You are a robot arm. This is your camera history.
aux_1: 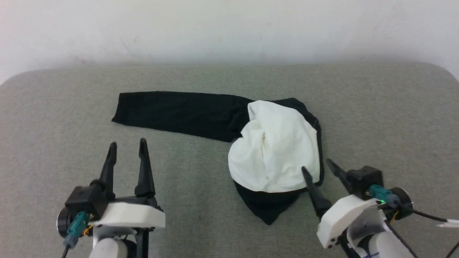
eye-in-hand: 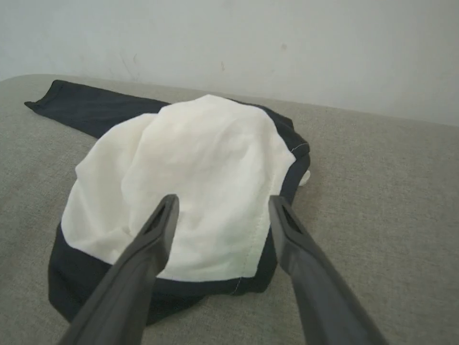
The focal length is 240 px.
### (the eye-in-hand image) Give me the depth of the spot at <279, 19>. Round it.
16 inches

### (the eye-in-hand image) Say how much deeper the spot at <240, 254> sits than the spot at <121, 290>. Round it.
3 inches

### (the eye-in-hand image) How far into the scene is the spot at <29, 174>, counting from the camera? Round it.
10 inches

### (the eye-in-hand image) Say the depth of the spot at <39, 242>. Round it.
8 inches

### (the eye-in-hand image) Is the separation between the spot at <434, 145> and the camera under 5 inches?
Nope

